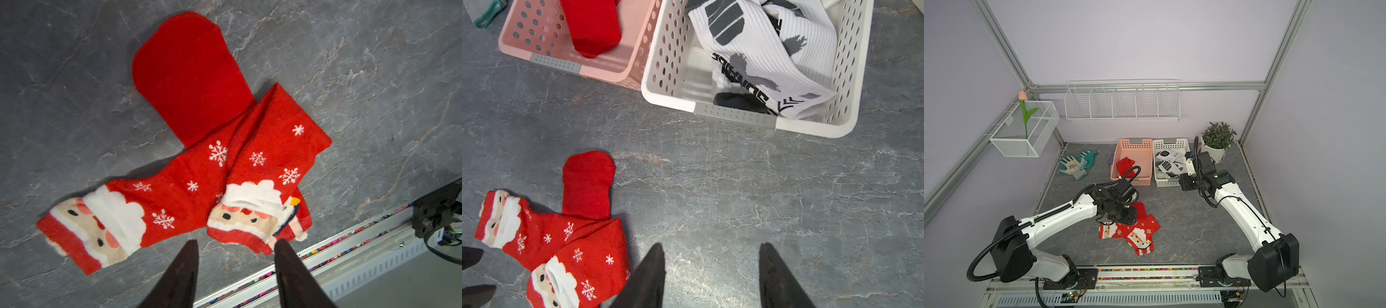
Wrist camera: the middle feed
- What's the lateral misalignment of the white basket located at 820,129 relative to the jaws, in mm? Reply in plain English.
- The lateral move that lines the hand up with the white basket located at 820,129 is 96 mm right.
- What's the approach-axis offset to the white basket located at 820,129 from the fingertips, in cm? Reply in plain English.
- Moving straight along its axis, the tool tip reaches the level of the white basket located at 820,129 after 11.4 cm.
